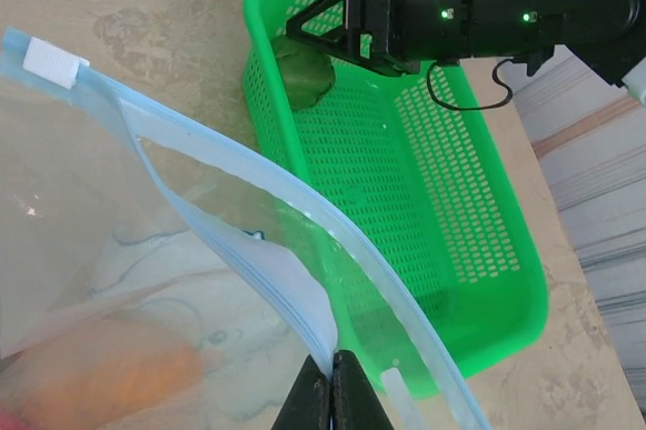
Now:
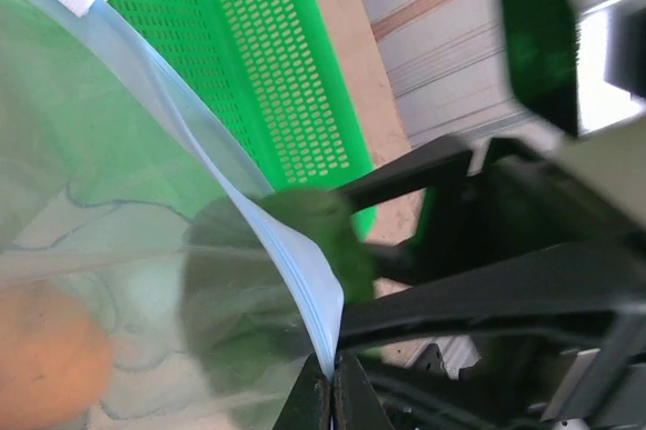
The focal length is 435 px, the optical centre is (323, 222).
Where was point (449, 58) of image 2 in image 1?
[619, 172]
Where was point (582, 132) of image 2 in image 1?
out of view
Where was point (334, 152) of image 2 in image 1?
[504, 256]
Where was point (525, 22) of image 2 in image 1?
moved
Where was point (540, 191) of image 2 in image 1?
out of view
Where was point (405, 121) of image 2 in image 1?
[571, 234]
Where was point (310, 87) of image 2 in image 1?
[482, 198]
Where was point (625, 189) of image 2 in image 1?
out of view
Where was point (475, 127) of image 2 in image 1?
out of view
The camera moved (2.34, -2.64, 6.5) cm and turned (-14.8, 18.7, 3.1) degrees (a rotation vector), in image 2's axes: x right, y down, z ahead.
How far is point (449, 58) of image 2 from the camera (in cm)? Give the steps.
Same point in image 1: (619, 172)
Lens distortion: small
Without the rotation = (619, 172) rotated by (14.8, -18.7, -3.1) degrees = (450, 56)
Shift in y = 56 - 58 = -2 px, too small to triangulate
Depth by eye ≈ 70.4 cm
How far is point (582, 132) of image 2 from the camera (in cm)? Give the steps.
Same point in image 1: out of view, so can't triangulate
Depth by eye ≈ 11.5 cm
